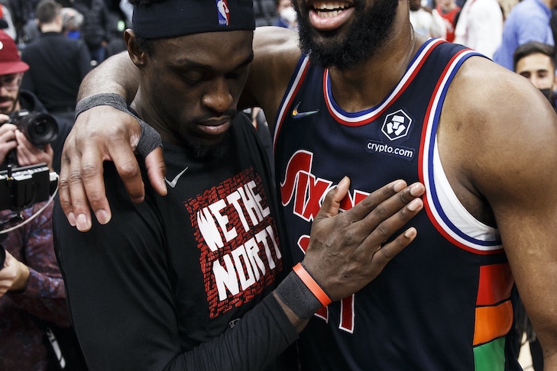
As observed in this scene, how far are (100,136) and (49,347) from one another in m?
1.21

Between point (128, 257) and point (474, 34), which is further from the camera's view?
point (474, 34)

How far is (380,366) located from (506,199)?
0.42 metres

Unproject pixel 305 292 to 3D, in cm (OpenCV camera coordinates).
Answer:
(5, 20, 143)

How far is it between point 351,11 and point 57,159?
2.00m

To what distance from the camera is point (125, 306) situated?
4.54 feet

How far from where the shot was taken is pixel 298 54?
1800mm

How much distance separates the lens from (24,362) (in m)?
2.30

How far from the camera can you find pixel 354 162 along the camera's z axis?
1.51m

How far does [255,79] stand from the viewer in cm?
186

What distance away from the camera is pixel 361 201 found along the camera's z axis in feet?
4.56

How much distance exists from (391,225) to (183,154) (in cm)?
46

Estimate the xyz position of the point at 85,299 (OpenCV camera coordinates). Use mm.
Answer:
(-349, 206, 1384)

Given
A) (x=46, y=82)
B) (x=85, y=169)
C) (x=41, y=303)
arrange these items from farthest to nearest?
(x=46, y=82) > (x=41, y=303) > (x=85, y=169)

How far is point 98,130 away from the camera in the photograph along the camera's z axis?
4.59 ft

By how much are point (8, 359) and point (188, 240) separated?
1.08 metres

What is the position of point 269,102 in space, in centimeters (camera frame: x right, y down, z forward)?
(-2, -20, 183)

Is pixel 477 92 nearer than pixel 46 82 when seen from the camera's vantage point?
Yes

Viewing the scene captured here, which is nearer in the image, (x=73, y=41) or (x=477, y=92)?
(x=477, y=92)

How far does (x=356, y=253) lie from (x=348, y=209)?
0.11m

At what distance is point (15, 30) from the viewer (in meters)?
8.40

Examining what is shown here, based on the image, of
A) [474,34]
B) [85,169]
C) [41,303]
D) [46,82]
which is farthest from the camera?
[474,34]

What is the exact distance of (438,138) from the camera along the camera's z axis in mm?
1407
